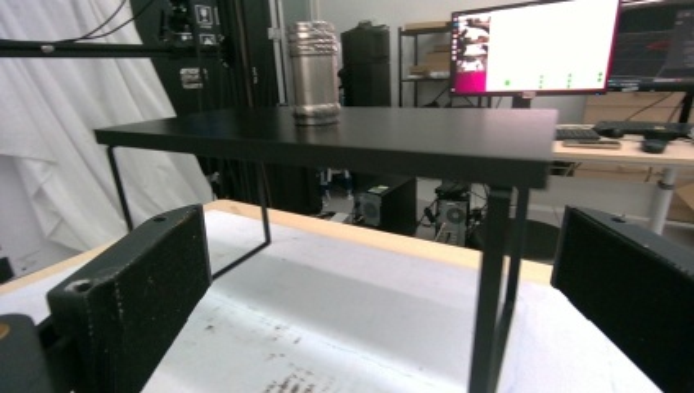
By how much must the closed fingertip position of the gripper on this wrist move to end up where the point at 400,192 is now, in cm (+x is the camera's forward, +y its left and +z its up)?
(177.6, -27.4, 2.2)

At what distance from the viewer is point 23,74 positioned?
1.416 m

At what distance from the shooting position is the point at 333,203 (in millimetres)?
2687

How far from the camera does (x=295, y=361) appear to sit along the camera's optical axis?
13.34 inches

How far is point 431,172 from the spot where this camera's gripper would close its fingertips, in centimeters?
8.3

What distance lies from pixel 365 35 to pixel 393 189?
117.3 centimetres

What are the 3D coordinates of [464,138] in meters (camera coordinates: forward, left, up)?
(0.211, -0.070, 0.034)

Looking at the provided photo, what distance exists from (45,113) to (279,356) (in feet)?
5.626

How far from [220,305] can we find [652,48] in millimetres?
1668

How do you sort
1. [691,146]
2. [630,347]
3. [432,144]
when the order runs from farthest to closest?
1. [691,146]
2. [432,144]
3. [630,347]

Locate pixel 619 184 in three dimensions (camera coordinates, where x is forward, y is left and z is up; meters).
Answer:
(1.467, -1.134, 0.046)

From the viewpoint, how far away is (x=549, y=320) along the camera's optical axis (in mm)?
376

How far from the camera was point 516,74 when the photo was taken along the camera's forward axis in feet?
4.883

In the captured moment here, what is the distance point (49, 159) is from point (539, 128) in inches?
73.34

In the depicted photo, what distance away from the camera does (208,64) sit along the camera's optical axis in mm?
2009

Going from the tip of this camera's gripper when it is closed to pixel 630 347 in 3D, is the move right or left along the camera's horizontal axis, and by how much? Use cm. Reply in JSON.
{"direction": "right", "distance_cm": 4.9}

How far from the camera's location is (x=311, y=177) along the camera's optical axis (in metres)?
2.397

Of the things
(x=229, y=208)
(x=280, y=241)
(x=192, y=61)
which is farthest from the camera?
(x=192, y=61)

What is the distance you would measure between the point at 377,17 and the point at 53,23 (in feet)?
8.012

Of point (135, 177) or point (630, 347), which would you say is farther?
point (135, 177)

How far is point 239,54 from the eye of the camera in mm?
1383

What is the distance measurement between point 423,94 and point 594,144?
2.310 m

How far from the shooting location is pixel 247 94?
56.11 inches

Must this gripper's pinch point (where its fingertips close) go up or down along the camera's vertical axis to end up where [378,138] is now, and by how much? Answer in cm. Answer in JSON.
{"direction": "up", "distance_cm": 4.2}

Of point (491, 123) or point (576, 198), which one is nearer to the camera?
point (491, 123)

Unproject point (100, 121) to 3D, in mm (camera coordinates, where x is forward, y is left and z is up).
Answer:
(1663, 1160, 346)

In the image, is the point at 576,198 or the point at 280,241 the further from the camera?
the point at 576,198
